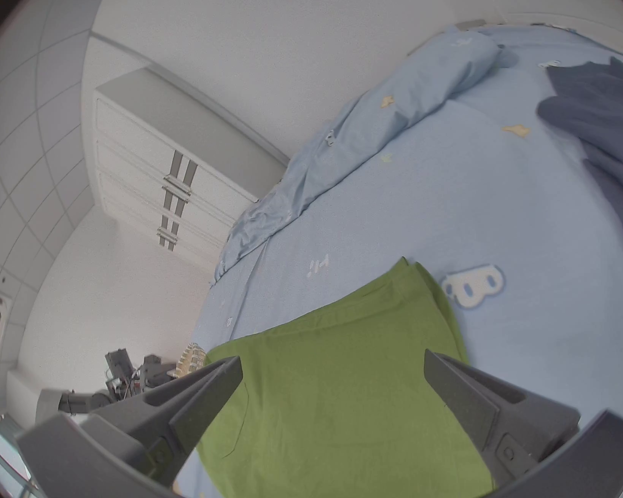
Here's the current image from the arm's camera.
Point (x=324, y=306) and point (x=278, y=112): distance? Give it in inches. Just about 59.3 in.
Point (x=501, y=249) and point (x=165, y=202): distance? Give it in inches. Just about 78.8 in.
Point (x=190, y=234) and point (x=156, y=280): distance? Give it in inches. Just about 49.1 in.
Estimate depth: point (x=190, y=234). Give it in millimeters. Roughly 1798 mm from the viewpoint.
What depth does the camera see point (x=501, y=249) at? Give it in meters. I'd estimate 0.117 m.
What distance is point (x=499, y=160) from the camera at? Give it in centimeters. Approximately 14.7 cm.
